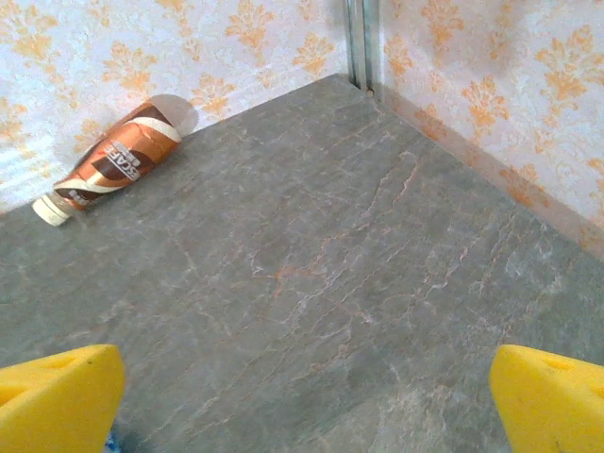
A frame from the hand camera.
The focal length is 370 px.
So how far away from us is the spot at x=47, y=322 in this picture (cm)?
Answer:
About 31.5 cm from the camera.
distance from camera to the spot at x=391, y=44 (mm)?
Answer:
Roughly 457 mm from the viewpoint.
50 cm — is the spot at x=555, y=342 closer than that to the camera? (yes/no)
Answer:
yes
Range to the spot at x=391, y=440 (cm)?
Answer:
It's 21.7 cm away.
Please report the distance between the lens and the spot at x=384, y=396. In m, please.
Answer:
The camera is 0.234 m from the spot at x=384, y=396.
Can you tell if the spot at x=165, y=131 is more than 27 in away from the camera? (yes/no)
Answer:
no
